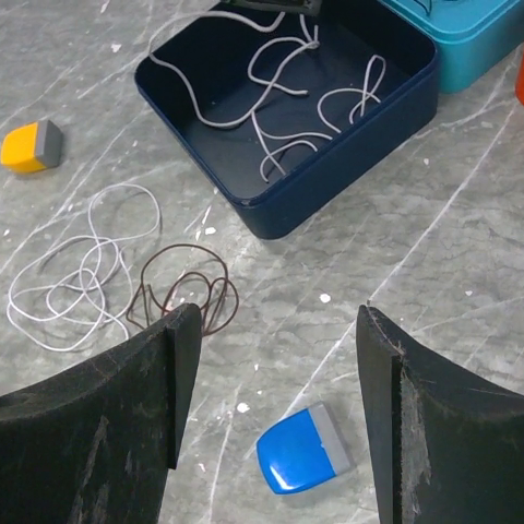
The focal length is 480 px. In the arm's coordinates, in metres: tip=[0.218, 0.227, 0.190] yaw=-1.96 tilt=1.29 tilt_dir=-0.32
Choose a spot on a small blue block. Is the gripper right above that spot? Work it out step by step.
Small blue block: pixel (305, 459)
Going straight down, the gripper lands at: (354, 397)
Offset right in the picture ≈ -0.029 m
Offset up in the picture ≈ -0.038 m
Picture right, in the arm's axes = (cos(yaw), sin(yaw)) = (cos(-1.96), sin(-1.96)) = (-0.379, -0.925)
Picture up, in the arm's axes = (-sin(yaw), cos(yaw)) = (0.925, -0.379)
Move = offset right × picture right + offset up × picture up = -0.029 × (-0.379, -0.925) + (-0.038) × (0.925, -0.379) = (-0.024, 0.041) m
Target = tip + move = (0.218, 0.227) + (-0.024, 0.041) = (0.194, 0.268) m
Distance to move = √((-0.024)² + 0.041²) = 0.048 m
Lined up (within 0.02 m)? 0.048 ≥ 0.02, so no
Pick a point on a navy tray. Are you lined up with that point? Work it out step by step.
Navy tray: pixel (211, 49)
Going straight down, the gripper lands at: (354, 397)
Offset right in the picture ≈ -0.108 m
Offset up in the picture ≈ 0.300 m
Picture right, in the arm's axes = (cos(yaw), sin(yaw)) = (cos(-1.96), sin(-1.96)) = (-0.379, -0.925)
Picture up, in the arm's axes = (-sin(yaw), cos(yaw)) = (0.925, -0.379)
Move = offset right × picture right + offset up × picture up = -0.108 × (-0.379, -0.925) + 0.300 × (0.925, -0.379) = (0.318, -0.014) m
Target = tip + move = (0.218, 0.227) + (0.318, -0.014) = (0.536, 0.213) m
Distance to move = √(0.318² + (-0.014)²) = 0.318 m
Lined up (within 0.02 m)? 0.318 ≥ 0.02, so no
